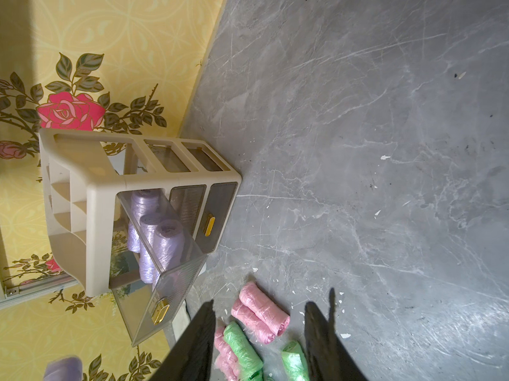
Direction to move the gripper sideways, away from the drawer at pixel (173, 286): right.
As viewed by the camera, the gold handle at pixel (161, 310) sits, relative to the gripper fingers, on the left.
